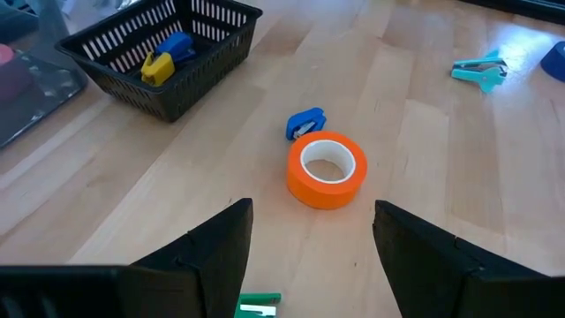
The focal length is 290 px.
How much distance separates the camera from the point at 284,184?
0.238 m

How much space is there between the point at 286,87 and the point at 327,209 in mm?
149

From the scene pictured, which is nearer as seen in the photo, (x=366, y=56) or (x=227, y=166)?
(x=227, y=166)

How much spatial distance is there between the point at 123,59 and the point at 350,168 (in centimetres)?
24.0

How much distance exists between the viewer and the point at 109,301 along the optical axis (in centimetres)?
3.6

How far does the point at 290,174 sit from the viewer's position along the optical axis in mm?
224

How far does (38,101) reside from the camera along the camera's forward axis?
24.4cm

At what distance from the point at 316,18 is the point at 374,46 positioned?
0.094 meters

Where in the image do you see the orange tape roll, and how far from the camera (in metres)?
[327, 170], 0.246 metres

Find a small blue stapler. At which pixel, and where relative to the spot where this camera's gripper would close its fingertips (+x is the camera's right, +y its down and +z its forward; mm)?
[307, 124], offset (10, -53, 149)

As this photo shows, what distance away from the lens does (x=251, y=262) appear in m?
0.197

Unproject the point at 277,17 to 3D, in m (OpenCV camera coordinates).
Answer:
(-0.011, -0.203, 0.400)

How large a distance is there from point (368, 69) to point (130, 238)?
303mm

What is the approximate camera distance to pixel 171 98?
233 millimetres

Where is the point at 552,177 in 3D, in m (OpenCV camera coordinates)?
(0.250, 0.015, 0.265)

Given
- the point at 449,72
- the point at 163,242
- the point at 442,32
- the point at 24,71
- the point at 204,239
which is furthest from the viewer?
the point at 442,32

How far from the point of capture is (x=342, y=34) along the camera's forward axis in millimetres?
386

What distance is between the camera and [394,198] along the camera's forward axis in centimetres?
23.8
